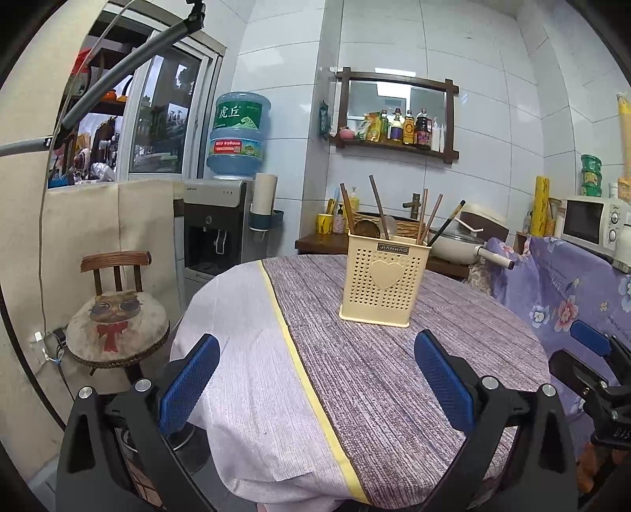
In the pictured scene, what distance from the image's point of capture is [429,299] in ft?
1.787

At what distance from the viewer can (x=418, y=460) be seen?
0.156m

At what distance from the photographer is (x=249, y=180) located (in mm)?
898

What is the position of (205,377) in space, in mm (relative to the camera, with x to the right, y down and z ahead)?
(-48, 49, 89)

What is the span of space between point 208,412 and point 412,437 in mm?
211

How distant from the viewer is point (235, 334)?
1.124ft

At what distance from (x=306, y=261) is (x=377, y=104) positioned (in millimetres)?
1140

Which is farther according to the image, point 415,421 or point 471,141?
point 471,141

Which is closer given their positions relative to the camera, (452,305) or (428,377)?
(428,377)

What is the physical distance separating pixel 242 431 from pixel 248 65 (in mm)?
1524

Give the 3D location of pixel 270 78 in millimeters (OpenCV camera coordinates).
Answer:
(-237, -961, 961)

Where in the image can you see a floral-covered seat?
[572,284]

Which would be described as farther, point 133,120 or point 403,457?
point 133,120

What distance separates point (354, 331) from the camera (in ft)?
1.278

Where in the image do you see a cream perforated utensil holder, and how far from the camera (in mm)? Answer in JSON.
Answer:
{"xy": [385, 278], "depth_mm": 392}

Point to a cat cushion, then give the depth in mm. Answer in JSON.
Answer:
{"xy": [116, 315], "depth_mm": 465}

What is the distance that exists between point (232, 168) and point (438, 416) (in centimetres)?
104.8

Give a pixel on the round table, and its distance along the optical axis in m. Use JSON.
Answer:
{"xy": [394, 374], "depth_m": 0.287}

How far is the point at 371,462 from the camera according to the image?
6.30 inches

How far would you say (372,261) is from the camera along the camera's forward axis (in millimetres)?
387

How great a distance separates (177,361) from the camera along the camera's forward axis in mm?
79
